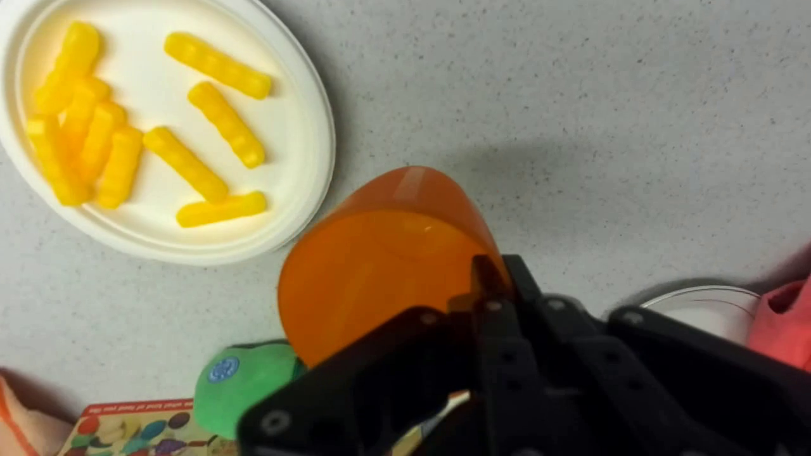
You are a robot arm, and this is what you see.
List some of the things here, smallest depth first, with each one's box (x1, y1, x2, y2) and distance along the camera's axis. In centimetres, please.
1. yellow crinkle fry: [164, 32, 272, 99], 23.5 cm
2. yellow crinkle fry: [34, 22, 101, 114], 23.6 cm
3. yellow crinkle fry: [62, 77, 111, 156], 24.5 cm
4. yellow crinkle fry: [27, 115, 91, 206], 24.8 cm
5. yellow crinkle fry: [188, 82, 265, 168], 24.8 cm
6. yellow crinkle fry: [75, 101, 127, 184], 25.2 cm
7. yellow crinkle fry: [144, 127, 229, 203], 25.9 cm
8. white oval plate: [0, 0, 335, 265], 26.5 cm
9. yellow crinkle fry: [96, 126, 143, 209], 27.2 cm
10. yellow crinkle fry: [177, 191, 267, 228], 28.4 cm
11. red cloth: [747, 281, 811, 372], 32.5 cm
12. green toy: [193, 342, 305, 440], 32.5 cm
13. white round lid: [641, 286, 760, 345], 35.2 cm
14. orange striped cloth: [0, 377, 72, 456], 36.0 cm

